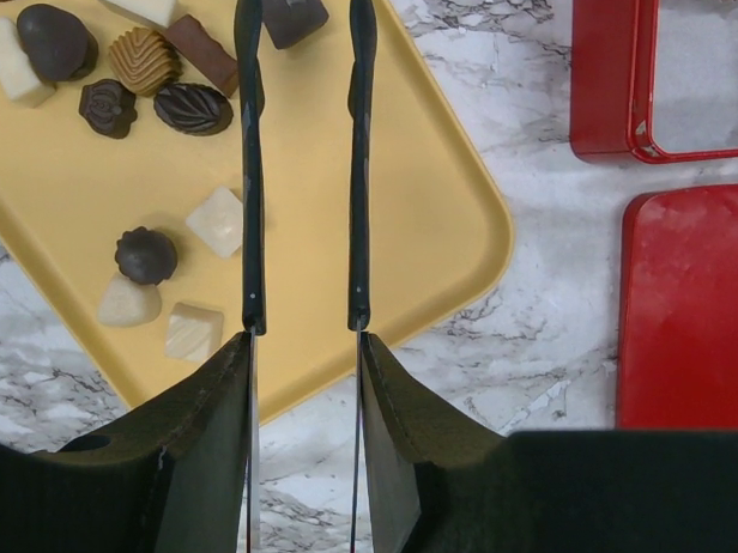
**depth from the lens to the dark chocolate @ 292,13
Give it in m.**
0.225 m

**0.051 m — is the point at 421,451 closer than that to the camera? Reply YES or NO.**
NO

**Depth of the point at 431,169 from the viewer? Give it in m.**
0.260 m

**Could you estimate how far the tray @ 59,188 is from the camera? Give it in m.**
0.253 m

